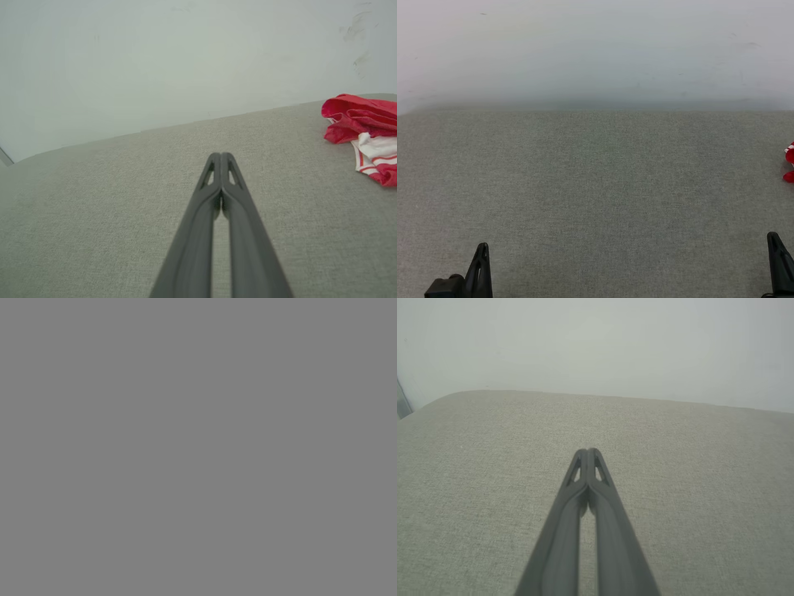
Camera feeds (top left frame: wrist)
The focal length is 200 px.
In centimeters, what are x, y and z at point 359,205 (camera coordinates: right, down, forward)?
(16.9, 6.0, 19.5)

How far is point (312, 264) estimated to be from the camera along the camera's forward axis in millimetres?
169

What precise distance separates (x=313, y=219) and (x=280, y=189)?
5.1 centimetres

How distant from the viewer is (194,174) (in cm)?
31.1

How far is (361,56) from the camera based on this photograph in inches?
20.53

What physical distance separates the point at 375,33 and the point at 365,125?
17.80 inches

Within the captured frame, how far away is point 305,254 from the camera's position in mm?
177

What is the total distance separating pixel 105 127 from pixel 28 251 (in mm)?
586

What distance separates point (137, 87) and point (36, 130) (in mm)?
527

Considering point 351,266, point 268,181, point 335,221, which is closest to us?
point 351,266

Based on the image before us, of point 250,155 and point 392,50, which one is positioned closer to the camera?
point 250,155

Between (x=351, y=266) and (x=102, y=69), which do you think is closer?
(x=351, y=266)

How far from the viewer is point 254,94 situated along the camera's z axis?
2.095ft

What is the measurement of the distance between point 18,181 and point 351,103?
2.262 feet

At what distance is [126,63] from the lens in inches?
26.26

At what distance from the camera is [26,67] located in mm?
745

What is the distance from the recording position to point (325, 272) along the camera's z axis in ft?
0.528

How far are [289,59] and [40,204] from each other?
2.230ft

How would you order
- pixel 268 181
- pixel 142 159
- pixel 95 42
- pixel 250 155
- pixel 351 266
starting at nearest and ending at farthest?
pixel 351 266 < pixel 268 181 < pixel 250 155 < pixel 142 159 < pixel 95 42

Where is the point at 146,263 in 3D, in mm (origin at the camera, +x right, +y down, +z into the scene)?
(-55, 121, 219)

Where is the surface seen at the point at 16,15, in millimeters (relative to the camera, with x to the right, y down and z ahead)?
(-574, -421, 655)

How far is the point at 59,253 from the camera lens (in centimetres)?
26.7

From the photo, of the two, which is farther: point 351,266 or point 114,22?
point 114,22
